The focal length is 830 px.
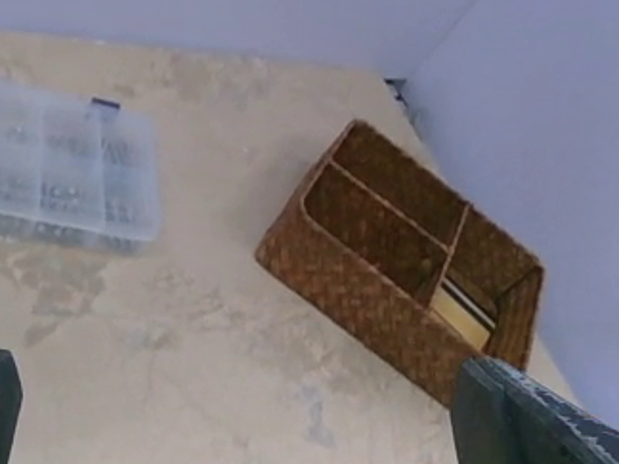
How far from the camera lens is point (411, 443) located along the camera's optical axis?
0.744 meters

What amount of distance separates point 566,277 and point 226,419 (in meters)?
0.490

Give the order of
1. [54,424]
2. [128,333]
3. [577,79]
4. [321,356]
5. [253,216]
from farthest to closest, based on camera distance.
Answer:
[577,79] > [253,216] > [321,356] > [128,333] > [54,424]

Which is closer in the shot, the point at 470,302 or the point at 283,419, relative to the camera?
the point at 283,419

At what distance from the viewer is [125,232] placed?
0.677m

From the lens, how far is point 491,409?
0.126 metres

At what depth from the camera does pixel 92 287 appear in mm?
661

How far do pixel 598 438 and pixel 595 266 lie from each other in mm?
886

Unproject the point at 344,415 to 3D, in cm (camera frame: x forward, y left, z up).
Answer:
(72.0, -3.0, -16.0)

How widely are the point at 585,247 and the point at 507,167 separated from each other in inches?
5.67

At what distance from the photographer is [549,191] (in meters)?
0.981

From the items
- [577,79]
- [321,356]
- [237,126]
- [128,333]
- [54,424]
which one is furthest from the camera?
[577,79]

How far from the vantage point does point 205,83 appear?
2.943 feet

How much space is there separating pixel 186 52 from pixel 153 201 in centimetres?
26.7

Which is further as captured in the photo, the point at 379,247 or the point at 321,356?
the point at 379,247

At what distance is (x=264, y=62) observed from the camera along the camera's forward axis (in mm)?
981

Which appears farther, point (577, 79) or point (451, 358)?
point (577, 79)

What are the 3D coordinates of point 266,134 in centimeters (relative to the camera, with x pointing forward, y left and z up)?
(89.9, 4.8, 10.6)

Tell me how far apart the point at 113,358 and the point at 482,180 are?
1.925 feet

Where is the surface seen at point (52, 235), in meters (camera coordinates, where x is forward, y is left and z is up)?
(0.660, 0.209, -0.003)

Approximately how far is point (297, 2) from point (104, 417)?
21.00 inches

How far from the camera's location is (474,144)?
1067mm

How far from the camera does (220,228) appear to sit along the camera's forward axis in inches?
30.60
